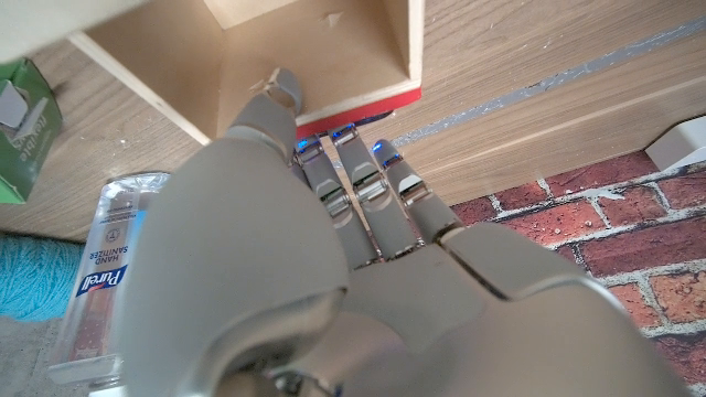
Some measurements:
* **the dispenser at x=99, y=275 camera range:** 9.3 inches.
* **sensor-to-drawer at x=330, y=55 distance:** 5.1 inches.
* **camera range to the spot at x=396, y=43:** 4.8 inches.
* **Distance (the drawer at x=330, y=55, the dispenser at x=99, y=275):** 11.3 inches.
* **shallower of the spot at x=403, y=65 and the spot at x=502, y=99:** The spot at x=403, y=65.
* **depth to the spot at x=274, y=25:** 5.8 inches.
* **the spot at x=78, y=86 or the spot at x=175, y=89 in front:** The spot at x=175, y=89.
